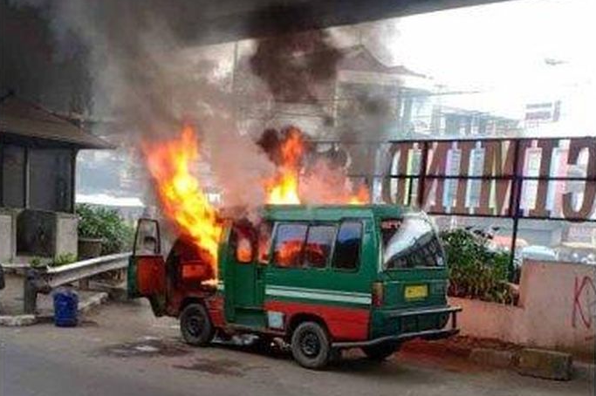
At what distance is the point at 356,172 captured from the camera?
1115 centimetres

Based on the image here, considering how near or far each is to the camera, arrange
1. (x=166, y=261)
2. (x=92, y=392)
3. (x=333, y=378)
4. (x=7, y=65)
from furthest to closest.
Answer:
(x=7, y=65)
(x=166, y=261)
(x=333, y=378)
(x=92, y=392)

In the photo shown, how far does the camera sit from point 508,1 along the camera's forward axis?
34.3 feet

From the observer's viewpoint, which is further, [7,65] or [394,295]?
[7,65]

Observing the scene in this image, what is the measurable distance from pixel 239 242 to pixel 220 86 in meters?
3.29

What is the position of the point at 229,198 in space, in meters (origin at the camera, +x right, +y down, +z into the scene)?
(-0.85, 0.01, 9.27)

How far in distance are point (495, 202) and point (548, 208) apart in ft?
2.38

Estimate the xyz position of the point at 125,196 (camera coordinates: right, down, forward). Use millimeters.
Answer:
(-2906, -22, 12709)

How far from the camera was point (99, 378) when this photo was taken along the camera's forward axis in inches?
264

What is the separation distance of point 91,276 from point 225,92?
442cm

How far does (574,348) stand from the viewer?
8.32m

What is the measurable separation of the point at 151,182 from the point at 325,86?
9.61ft

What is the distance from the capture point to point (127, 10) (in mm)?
10794

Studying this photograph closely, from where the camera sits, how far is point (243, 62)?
444 inches

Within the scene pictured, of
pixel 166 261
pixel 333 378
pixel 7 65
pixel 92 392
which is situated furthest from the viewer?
pixel 7 65

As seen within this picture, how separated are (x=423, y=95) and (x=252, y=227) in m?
4.86

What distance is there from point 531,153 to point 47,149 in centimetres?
1220

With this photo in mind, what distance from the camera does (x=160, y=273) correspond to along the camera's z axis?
30.2ft

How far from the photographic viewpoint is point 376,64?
11.2 m

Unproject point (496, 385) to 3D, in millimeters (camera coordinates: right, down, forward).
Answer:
(1931, 1817, 7338)

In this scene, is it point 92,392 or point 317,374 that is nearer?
point 92,392

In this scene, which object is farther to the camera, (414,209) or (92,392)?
(414,209)

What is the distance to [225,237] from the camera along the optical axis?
8.34 metres
